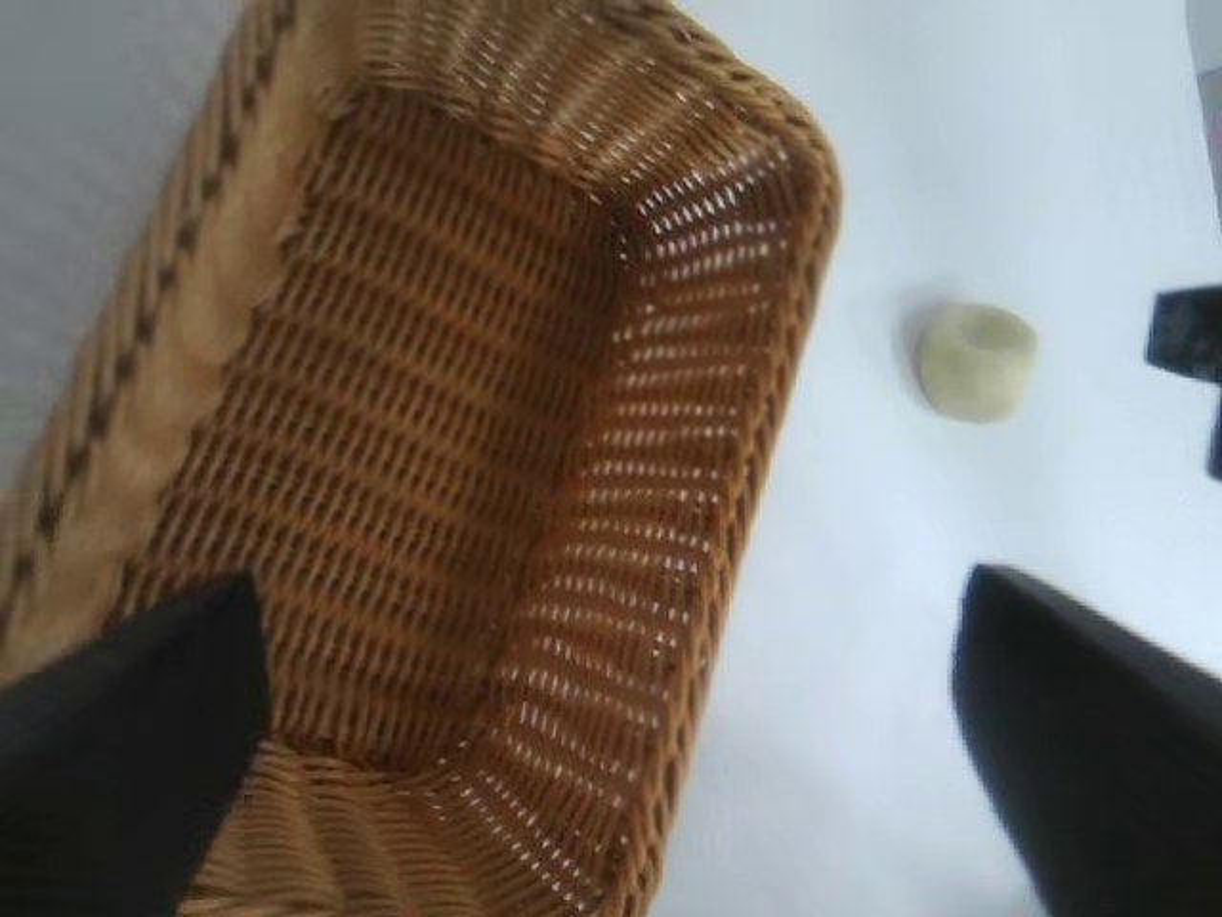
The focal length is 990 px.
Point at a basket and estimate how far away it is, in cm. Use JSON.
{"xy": [440, 362], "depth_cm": 33.6}
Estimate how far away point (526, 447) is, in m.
0.35
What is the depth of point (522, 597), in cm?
34.7
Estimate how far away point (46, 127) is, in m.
0.30
